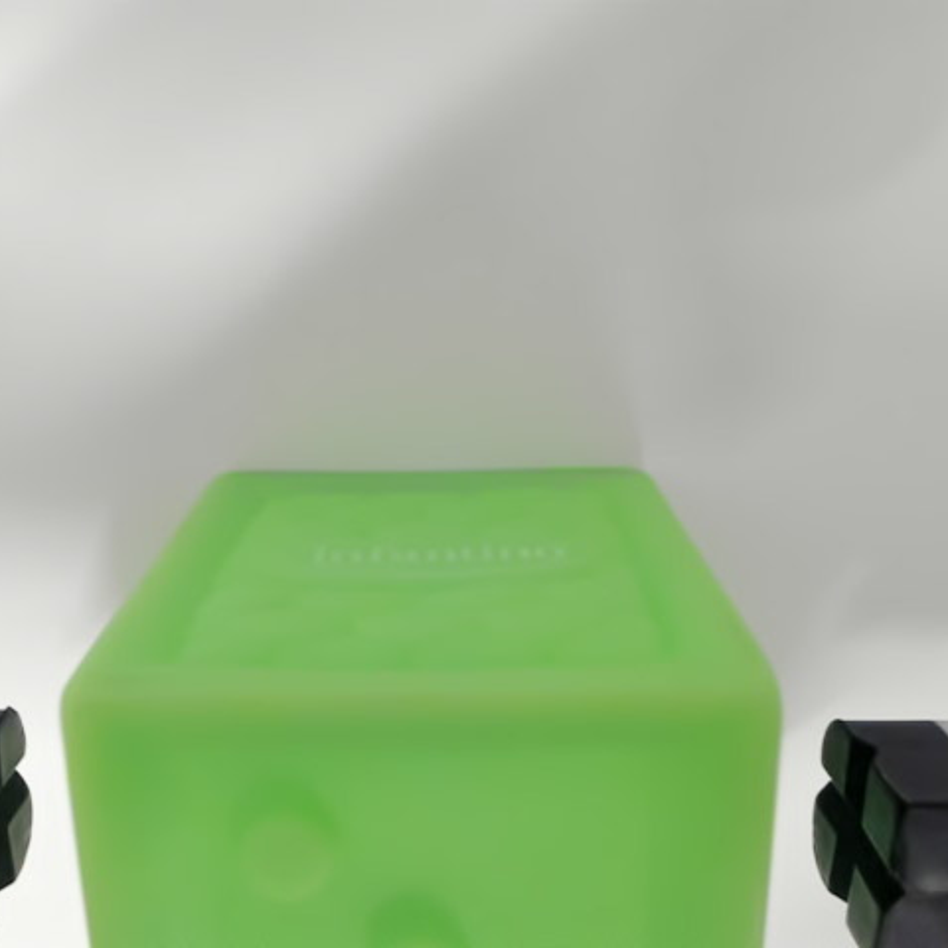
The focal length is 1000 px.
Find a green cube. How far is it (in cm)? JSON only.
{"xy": [392, 710], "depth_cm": 7.3}
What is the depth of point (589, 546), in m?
0.10
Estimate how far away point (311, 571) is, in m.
0.09
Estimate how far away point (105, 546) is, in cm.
12.6
